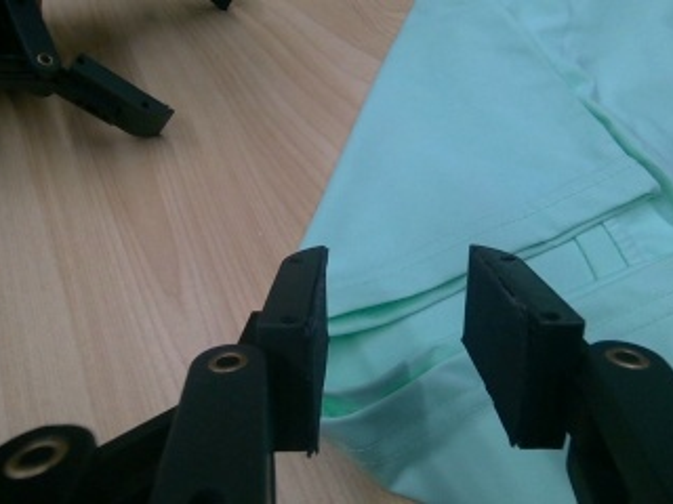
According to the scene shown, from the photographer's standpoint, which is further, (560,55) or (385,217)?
(560,55)

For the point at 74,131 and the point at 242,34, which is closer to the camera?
the point at 74,131

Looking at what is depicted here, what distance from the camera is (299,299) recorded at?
0.08 m

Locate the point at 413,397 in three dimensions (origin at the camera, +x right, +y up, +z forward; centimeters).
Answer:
(2.4, -4.6, 14.3)

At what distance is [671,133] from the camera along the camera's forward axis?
0.18 m

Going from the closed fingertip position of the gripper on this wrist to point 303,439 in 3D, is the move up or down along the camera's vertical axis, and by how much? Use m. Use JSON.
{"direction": "down", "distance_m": 0.024}

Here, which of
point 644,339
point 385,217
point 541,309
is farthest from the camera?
point 385,217

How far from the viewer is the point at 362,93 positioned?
21.3 centimetres

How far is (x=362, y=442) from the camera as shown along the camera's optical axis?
0.14 metres

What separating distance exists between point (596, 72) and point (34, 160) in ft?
0.85

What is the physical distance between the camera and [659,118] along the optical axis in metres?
0.18

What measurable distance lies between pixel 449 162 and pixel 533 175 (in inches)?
1.32

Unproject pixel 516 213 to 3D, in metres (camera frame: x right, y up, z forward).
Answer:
(0.069, 0.015, 0.171)

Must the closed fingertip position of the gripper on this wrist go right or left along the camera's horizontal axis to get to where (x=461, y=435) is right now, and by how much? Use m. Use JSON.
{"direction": "right", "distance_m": 0.025}

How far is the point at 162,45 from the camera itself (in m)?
0.25

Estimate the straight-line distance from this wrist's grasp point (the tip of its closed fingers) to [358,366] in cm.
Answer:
4.9

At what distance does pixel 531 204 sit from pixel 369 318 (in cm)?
7.7

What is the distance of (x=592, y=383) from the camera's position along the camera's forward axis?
6.4cm

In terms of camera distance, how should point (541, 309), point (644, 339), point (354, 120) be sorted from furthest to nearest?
point (354, 120)
point (644, 339)
point (541, 309)

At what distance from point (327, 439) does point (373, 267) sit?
0.06 metres

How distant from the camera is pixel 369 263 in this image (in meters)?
0.17

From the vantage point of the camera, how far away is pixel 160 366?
0.16 metres

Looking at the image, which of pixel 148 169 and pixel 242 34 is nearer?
pixel 148 169

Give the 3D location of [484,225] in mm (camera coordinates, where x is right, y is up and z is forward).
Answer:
(56, 10, 170)

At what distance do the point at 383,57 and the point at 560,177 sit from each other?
4.07 inches

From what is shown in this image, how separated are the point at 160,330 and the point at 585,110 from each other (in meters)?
0.19

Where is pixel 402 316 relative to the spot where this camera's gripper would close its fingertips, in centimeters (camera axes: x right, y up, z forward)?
(1.0, -1.6, 4.5)
